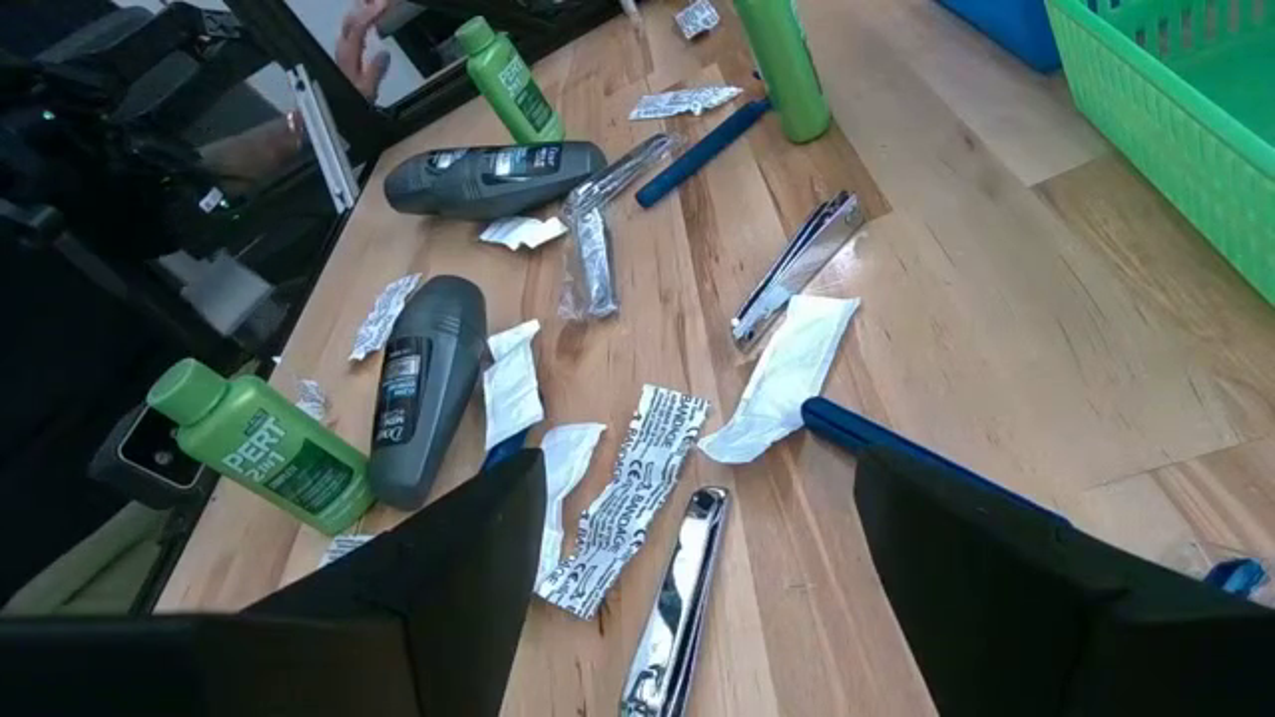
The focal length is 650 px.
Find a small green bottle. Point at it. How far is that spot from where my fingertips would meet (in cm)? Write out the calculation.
Where the fingertips would meet: pixel (712, 468), depth ≈ 10.9 cm
Small green bottle: pixel (807, 120), depth ≈ 31.5 cm
Ahead = object depth - fingertip depth = 31.5 - 10.9 = 20.6 cm
Right of the fingertips ≈ 6.7 cm
Down from the fingertips ≈ -13.5 cm
Total distance = √(ahead² + right² + down²) = √(20.6² + 6.7² + (-13.5)²) = 25.5 cm
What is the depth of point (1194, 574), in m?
0.14
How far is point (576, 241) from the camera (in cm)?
34.5
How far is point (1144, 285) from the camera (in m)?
0.19
